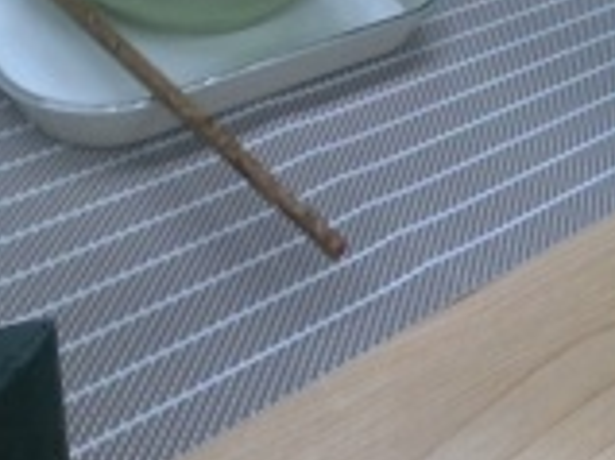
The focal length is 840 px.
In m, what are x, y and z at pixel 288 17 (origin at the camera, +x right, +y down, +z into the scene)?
(-0.006, -0.070, 0.289)

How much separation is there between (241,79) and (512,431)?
0.402 feet

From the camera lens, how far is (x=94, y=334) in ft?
0.635

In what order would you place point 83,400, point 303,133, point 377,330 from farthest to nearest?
point 303,133 → point 377,330 → point 83,400

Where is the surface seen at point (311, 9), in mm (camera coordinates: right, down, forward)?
(1, -74, 294)

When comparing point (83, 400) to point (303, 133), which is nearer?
point (83, 400)

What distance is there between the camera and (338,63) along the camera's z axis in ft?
0.885

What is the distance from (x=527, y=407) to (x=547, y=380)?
0.010 metres

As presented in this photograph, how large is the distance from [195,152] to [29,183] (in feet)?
0.151

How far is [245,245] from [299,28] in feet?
0.321

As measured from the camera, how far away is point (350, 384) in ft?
0.627

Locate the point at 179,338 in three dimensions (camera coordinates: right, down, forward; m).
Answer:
(-0.030, 0.026, 0.195)

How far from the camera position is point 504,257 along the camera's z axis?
22.5 centimetres

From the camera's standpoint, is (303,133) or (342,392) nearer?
(342,392)

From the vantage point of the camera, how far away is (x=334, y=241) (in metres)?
0.190

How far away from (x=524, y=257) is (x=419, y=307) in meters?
0.036

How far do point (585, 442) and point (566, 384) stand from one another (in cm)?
1.6

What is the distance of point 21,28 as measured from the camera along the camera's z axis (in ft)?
0.885

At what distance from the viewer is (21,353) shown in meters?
0.085

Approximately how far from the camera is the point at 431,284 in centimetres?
21.5

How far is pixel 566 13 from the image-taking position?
0.318m

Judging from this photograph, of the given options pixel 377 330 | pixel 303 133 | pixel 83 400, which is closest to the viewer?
pixel 83 400

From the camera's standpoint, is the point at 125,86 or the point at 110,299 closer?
the point at 110,299
